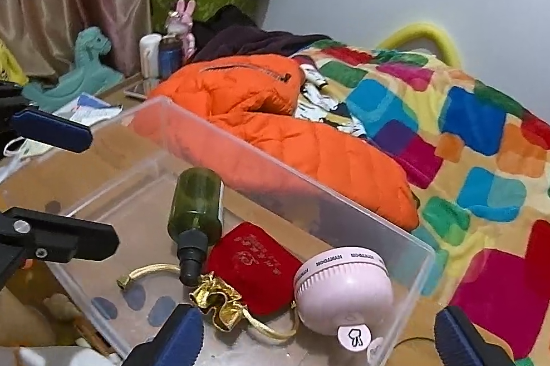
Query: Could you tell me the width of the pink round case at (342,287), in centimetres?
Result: Roughly 5.7 centimetres.
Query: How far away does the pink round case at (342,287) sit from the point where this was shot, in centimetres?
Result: Its depth is about 19.1 centimetres.
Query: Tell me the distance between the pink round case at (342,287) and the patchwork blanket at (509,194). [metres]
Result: Approximately 0.508 metres.
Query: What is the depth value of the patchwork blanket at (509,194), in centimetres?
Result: Depth: 55.8 centimetres.
